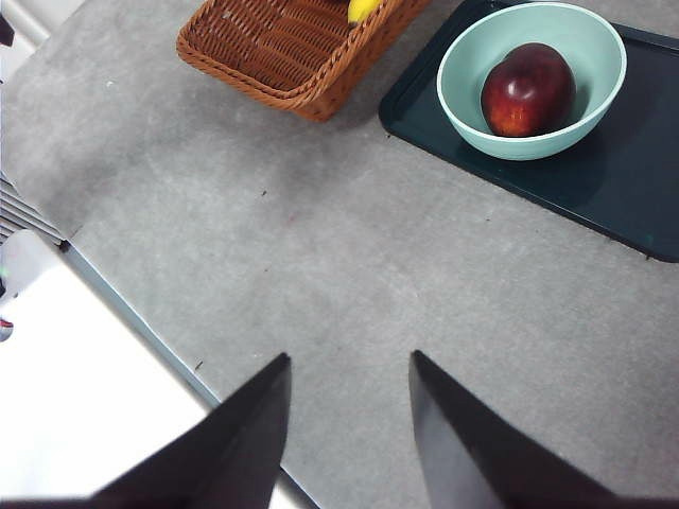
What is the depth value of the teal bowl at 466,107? 37.2cm
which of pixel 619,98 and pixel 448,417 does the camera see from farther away pixel 619,98
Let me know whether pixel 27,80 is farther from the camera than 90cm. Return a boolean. false
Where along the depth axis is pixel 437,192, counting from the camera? 37.6cm
